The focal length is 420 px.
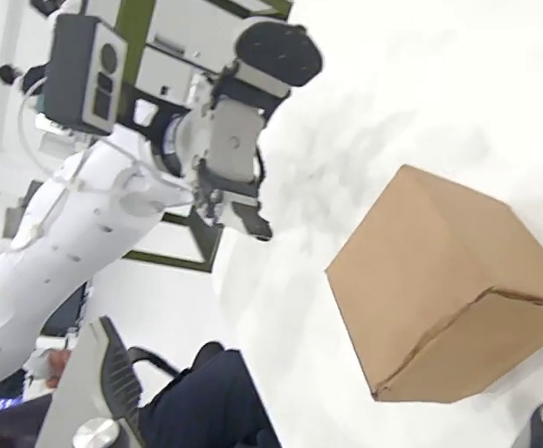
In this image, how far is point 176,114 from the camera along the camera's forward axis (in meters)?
0.38

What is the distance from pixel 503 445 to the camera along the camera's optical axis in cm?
19.4

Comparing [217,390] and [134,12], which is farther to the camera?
[134,12]

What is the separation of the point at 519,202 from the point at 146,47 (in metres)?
0.88

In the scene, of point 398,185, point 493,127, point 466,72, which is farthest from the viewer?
point 466,72

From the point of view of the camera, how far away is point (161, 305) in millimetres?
3310

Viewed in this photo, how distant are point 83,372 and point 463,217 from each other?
0.16m

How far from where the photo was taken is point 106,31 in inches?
11.71

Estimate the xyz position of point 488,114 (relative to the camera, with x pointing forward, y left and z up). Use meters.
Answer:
(0.255, -0.134, 0.070)

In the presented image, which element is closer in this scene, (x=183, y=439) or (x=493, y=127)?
(x=493, y=127)

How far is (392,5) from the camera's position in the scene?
1.230ft

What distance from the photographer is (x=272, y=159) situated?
557 millimetres

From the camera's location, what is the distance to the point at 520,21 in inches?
9.66

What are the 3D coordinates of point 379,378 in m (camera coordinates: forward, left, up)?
(0.182, -0.048, -0.071)

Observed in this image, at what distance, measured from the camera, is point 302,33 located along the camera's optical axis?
0.28 metres

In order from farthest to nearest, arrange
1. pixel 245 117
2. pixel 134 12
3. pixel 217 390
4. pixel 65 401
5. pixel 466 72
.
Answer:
1. pixel 134 12
2. pixel 217 390
3. pixel 245 117
4. pixel 466 72
5. pixel 65 401

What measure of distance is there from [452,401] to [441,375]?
4.3 cm

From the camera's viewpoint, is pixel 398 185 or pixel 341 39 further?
pixel 341 39

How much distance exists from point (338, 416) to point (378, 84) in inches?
11.37

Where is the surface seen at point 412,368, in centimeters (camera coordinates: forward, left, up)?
(17.2, -6.1, -6.4)

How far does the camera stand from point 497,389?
0.21 meters

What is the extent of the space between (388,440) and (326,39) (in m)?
0.41

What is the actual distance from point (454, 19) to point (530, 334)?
234 millimetres
